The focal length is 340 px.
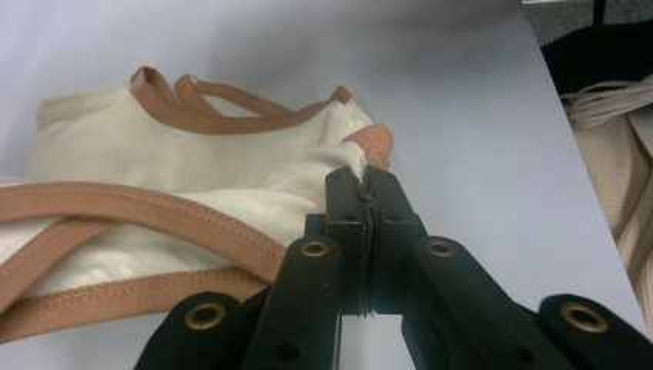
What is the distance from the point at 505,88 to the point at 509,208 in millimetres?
78

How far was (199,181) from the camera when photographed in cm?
19.5

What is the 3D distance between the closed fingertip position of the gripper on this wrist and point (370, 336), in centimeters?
7.0

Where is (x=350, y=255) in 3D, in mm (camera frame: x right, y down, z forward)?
(6, 17, 81)

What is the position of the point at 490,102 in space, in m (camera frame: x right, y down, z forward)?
(0.096, -0.049, 0.195)

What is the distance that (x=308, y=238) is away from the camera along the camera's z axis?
7.8cm

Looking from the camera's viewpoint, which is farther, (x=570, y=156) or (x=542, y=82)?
(x=542, y=82)

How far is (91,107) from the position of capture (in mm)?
232

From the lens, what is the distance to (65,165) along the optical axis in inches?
8.43

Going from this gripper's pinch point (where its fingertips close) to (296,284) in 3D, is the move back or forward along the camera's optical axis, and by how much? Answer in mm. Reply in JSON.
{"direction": "back", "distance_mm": 51}

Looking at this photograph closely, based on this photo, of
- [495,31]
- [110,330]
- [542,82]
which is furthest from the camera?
[495,31]

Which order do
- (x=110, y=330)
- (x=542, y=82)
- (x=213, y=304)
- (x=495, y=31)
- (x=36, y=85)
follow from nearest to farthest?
(x=213, y=304) < (x=110, y=330) < (x=542, y=82) < (x=495, y=31) < (x=36, y=85)

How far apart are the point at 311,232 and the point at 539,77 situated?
188mm

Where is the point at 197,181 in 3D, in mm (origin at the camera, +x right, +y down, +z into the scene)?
(-75, -3, 195)

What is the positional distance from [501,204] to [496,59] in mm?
99

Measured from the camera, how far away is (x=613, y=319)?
0.183ft

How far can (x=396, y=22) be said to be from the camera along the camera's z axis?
23.2cm

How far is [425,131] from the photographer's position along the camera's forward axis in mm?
191

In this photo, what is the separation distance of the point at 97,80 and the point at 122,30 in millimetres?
53

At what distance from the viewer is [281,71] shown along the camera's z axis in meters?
0.22

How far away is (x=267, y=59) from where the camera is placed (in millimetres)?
231

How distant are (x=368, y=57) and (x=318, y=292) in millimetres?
193

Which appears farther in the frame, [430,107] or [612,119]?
[612,119]

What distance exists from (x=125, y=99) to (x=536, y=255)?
266 millimetres

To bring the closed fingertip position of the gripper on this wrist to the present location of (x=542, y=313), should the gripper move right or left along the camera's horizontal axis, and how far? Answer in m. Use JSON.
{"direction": "right", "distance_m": 0.028}

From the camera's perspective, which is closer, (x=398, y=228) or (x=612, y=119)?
(x=398, y=228)

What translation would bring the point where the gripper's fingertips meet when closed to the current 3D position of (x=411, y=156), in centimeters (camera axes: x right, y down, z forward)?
(3.8, -2.3, 7.2)
